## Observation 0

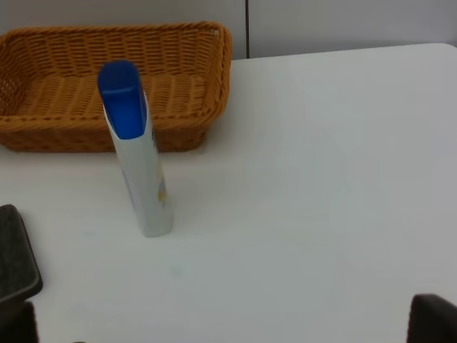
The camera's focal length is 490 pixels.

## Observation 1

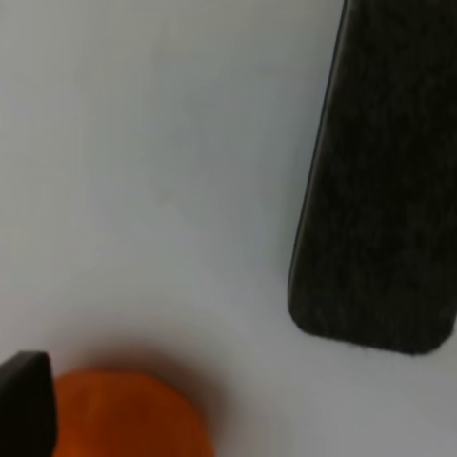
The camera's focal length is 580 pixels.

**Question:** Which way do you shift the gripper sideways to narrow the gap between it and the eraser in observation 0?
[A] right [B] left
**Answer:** [B] left

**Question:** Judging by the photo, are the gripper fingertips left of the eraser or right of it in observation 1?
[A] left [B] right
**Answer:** [A] left

